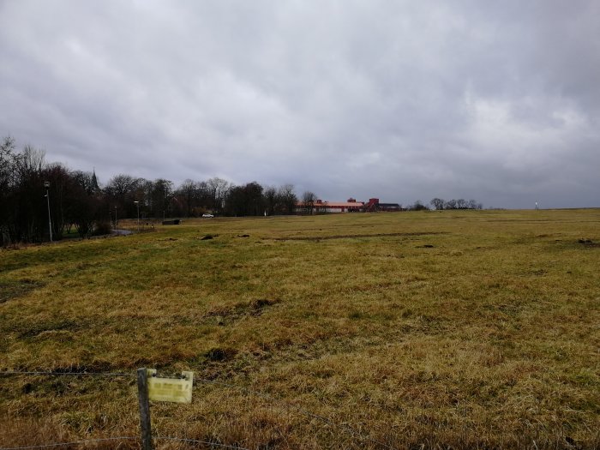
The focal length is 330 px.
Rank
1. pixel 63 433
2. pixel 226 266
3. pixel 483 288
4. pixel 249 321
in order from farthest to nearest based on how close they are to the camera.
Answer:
pixel 226 266 → pixel 483 288 → pixel 249 321 → pixel 63 433

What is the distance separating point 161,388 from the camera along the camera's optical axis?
333cm

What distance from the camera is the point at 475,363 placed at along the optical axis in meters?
6.78

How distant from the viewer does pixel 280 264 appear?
747 inches

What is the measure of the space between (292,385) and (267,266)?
12.7m

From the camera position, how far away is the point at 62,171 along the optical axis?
61.5 metres

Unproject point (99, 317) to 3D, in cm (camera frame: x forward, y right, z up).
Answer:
(1041, -627, -289)

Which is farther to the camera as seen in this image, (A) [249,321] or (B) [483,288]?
(B) [483,288]

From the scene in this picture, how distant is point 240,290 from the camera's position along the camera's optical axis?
13883mm

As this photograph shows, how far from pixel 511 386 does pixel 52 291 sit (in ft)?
53.4

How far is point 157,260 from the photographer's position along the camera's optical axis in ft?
68.1

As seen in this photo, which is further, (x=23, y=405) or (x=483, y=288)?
(x=483, y=288)

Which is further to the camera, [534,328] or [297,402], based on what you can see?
[534,328]

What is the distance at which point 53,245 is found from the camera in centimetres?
3278

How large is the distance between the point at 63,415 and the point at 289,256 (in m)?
16.4

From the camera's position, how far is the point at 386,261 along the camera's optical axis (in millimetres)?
19438

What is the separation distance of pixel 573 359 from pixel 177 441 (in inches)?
304

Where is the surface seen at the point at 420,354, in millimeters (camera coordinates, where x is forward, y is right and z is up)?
(7289, 2633, -2830)

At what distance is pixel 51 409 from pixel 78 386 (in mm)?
809

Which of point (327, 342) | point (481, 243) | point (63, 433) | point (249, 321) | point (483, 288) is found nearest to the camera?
point (63, 433)

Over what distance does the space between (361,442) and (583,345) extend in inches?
261

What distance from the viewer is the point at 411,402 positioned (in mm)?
5410

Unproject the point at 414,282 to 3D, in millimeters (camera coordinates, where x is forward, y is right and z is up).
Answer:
(14609, 5015, -2517)
